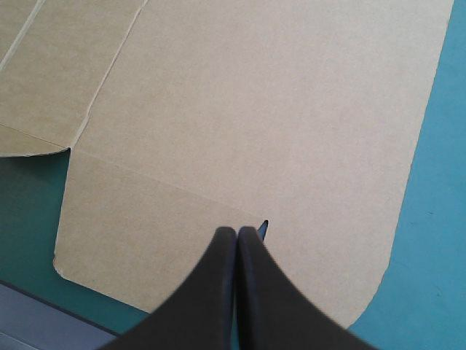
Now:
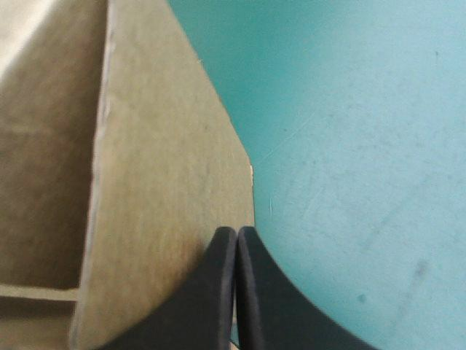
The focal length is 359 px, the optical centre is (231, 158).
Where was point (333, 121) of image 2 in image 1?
out of view
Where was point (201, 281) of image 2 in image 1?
on the gripper
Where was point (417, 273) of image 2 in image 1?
out of view
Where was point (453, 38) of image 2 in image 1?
out of view
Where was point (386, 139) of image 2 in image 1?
out of view
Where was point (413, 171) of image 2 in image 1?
out of view
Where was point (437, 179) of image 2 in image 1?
out of view
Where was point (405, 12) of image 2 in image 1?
out of view
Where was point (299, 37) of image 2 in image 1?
out of view
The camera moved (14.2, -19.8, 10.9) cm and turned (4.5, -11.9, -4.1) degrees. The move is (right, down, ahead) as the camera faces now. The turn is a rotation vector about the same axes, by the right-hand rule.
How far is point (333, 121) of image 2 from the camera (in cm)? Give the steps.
Same point in image 1: out of view, so can't triangulate
Depth ~ 25.5 cm
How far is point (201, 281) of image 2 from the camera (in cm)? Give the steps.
Same point in image 1: it moves with the camera, so can't triangulate
Depth ~ 8.4 cm
